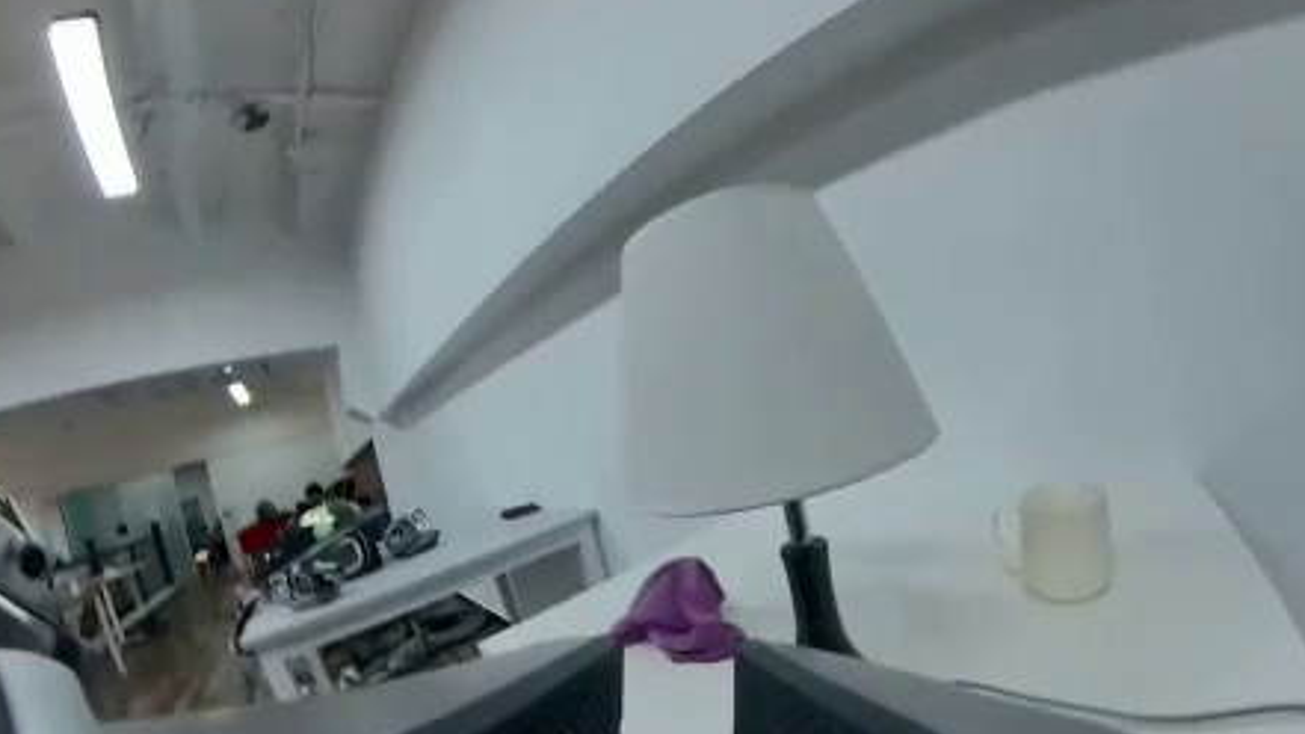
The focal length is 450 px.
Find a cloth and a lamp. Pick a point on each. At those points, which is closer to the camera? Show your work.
Cloth: at (673, 605), depth ≈ 45.1 cm
Lamp: at (770, 353), depth ≈ 22.9 cm
Compare the depths: 22.9 < 45.1
Answer: lamp
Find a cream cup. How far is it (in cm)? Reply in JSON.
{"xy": [1060, 543], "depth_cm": 30.3}
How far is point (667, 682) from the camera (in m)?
0.388
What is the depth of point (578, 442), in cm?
133.6
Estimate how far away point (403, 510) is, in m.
3.236
